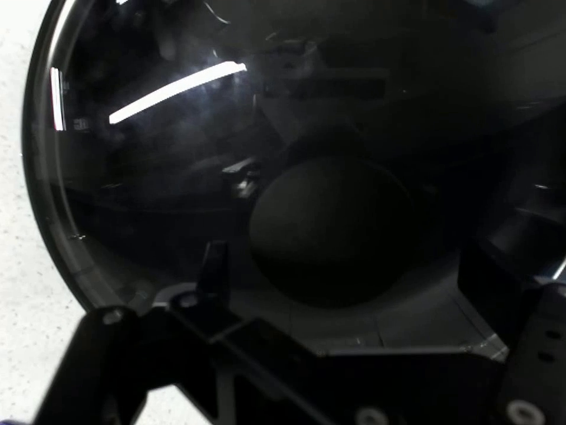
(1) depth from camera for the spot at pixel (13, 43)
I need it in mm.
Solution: Roughly 238 millimeters.
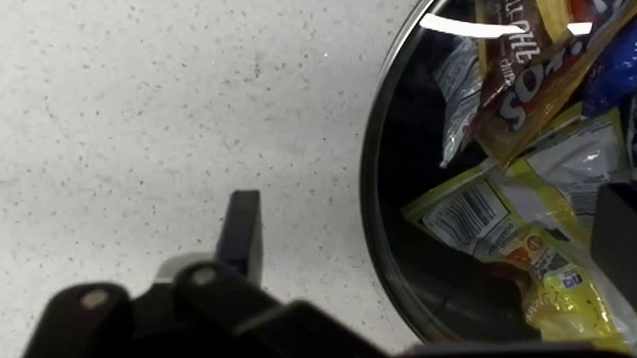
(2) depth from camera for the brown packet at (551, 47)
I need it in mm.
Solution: Roughly 304 millimeters.
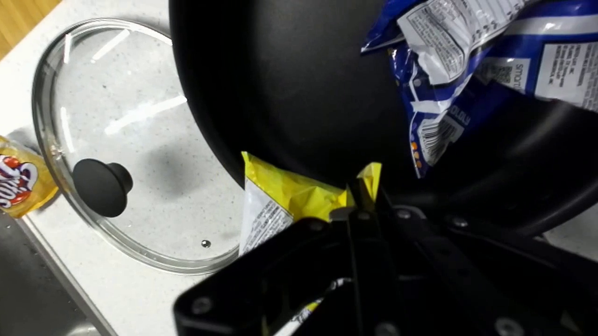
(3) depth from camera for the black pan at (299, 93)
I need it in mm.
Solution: Roughly 270 millimeters.
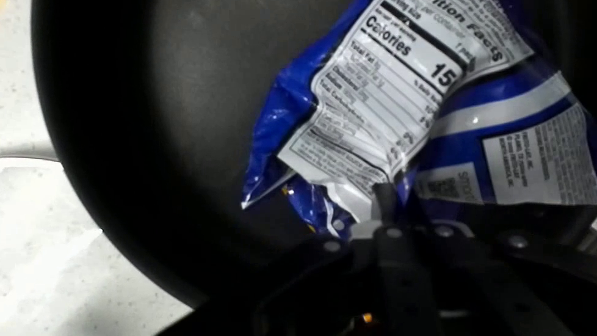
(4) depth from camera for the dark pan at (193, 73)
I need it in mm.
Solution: Roughly 262 millimeters.
